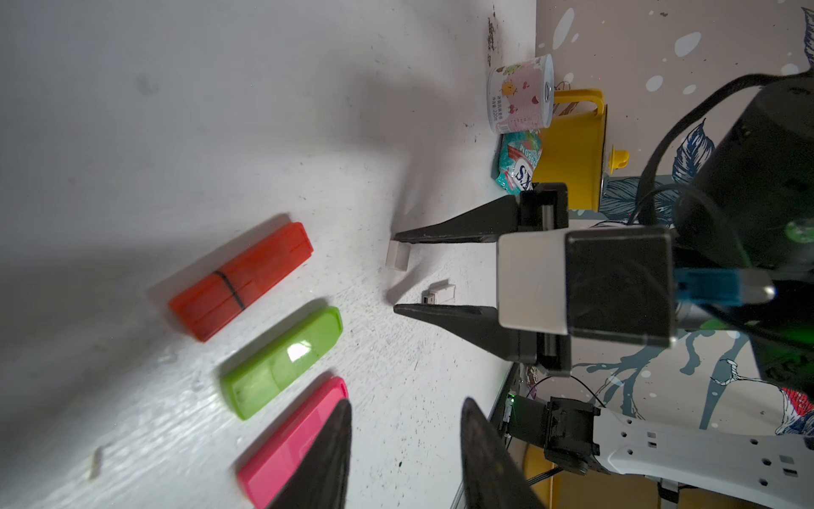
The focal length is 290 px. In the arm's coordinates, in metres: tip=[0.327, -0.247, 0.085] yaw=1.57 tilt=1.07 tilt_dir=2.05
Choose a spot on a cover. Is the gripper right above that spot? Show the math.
Cover: pixel (399, 256)
Going straight down, the gripper lands at: (291, 367)
Offset right in the image ≈ 0.085 m
Offset up in the image ≈ 0.040 m
Image right, in the arm's axes = (cos(yaw), sin(yaw)) = (cos(1.57), sin(1.57)) = (0.001, 1.000)
Image up, in the arm's axes = (-sin(yaw), cos(yaw)) = (-1.000, 0.001)
Move = offset right · image right + offset up · image up = 0.085 · (0.001, 1.000) + 0.040 · (-1.000, 0.001) = (-0.040, 0.085) m
New position = tip + move = (0.327, -0.247) + (-0.040, 0.085) = (0.287, -0.162) m
Distance to move = √((-0.040)² + 0.085²) = 0.094 m
Lined up (within 0.02 m)? 0.094 ≥ 0.02, so no
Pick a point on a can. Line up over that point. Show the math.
Can: pixel (522, 94)
Going straight down, the gripper lands at: (291, 367)
Offset right in the image ≈ 0.274 m
Offset up in the image ≈ 0.202 m
Image right, in the arm's axes = (cos(yaw), sin(yaw)) = (cos(1.57), sin(1.57)) = (0.001, 1.000)
Image up, in the arm's axes = (-sin(yaw), cos(yaw)) = (-1.000, 0.001)
Move = offset right · image right + offset up · image up = 0.274 · (0.001, 1.000) + 0.202 · (-1.000, 0.001) = (-0.202, 0.274) m
New position = tip + move = (0.327, -0.247) + (-0.202, 0.274) = (0.125, 0.027) m
Distance to move = √((-0.202)² + 0.274²) = 0.340 m
Lined up before the move (within 0.02 m)? 0.340 ≥ 0.02, so no
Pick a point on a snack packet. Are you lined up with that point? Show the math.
Snack packet: pixel (518, 165)
Going straight down, the gripper lands at: (291, 367)
Offset right in the image ≈ 0.330 m
Offset up in the image ≈ 0.140 m
Image right, in the arm's axes = (cos(yaw), sin(yaw)) = (cos(1.57), sin(1.57)) = (0.001, 1.000)
Image up, in the arm's axes = (-sin(yaw), cos(yaw)) = (-1.000, 0.001)
Move = offset right · image right + offset up · image up = 0.330 · (0.001, 1.000) + 0.140 · (-1.000, 0.001) = (-0.140, 0.330) m
New position = tip + move = (0.327, -0.247) + (-0.140, 0.330) = (0.187, 0.083) m
Distance to move = √((-0.140)² + 0.330²) = 0.358 m
Lined up (within 0.02 m)? 0.358 ≥ 0.02, so no
